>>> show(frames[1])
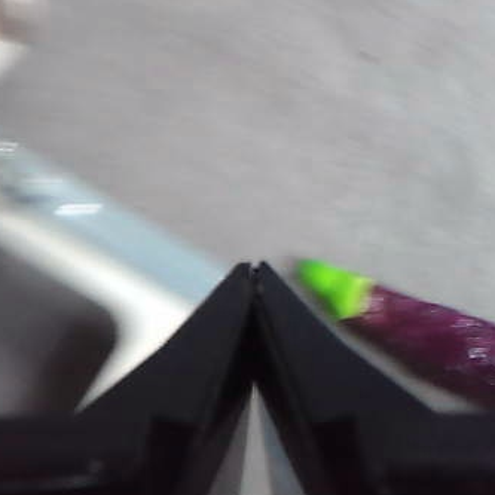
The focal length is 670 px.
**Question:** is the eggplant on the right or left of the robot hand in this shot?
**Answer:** Right.

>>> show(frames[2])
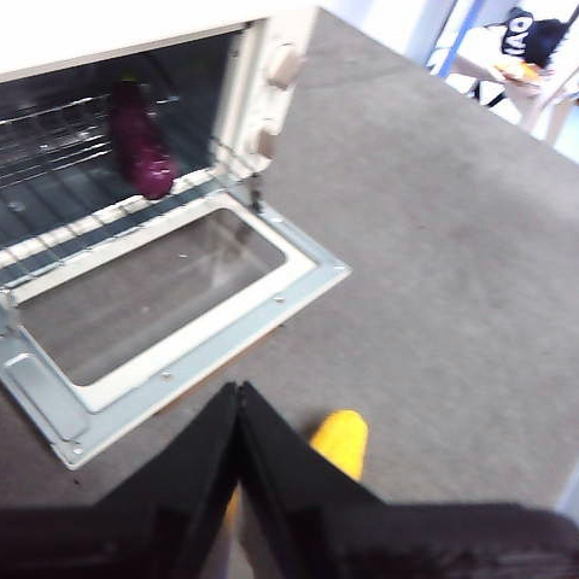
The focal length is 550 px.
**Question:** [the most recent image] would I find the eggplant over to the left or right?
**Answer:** Left.

